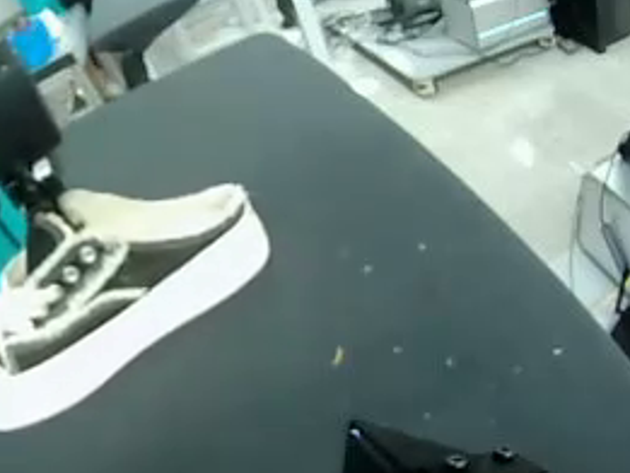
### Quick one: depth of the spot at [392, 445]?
9.5 cm

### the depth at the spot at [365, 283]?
35.1 cm

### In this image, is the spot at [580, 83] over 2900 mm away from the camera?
no

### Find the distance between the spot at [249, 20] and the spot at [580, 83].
200.6 cm

